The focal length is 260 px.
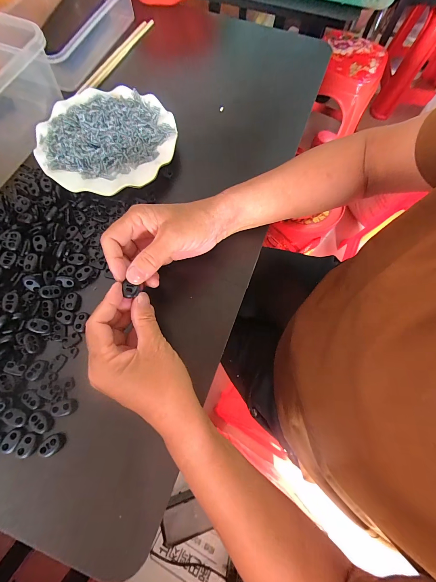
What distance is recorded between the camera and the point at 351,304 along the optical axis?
0.302 m

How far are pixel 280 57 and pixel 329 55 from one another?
0.286 feet

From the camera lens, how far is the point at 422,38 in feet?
4.058

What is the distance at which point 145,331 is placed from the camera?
22.9 cm

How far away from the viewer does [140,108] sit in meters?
0.375

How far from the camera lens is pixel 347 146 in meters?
0.301

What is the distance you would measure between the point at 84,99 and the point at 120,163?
118 millimetres

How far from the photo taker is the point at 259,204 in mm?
285

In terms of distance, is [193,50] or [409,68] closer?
[193,50]

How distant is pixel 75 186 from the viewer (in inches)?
13.12

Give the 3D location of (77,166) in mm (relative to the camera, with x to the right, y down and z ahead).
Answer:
(-187, -165, 348)

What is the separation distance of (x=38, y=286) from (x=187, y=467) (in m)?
0.238

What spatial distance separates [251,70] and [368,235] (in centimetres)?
75.0

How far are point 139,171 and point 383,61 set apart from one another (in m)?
1.171

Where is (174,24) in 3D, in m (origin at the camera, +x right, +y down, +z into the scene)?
(-0.080, -0.494, 0.484)

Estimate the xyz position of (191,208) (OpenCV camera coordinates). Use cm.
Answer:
(-2.7, -8.2, 25.9)

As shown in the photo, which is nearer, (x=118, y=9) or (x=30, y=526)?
(x=30, y=526)

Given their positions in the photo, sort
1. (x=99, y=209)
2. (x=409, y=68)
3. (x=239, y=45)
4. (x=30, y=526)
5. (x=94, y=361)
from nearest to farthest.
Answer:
(x=94, y=361) → (x=30, y=526) → (x=99, y=209) → (x=239, y=45) → (x=409, y=68)

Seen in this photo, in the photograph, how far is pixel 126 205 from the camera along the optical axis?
0.334 m

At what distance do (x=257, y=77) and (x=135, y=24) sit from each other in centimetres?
24.2

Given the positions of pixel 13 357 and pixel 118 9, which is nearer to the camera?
pixel 13 357

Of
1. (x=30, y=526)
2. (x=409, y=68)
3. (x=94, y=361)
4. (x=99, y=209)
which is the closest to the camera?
(x=94, y=361)

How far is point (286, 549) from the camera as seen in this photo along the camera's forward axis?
0.198 metres
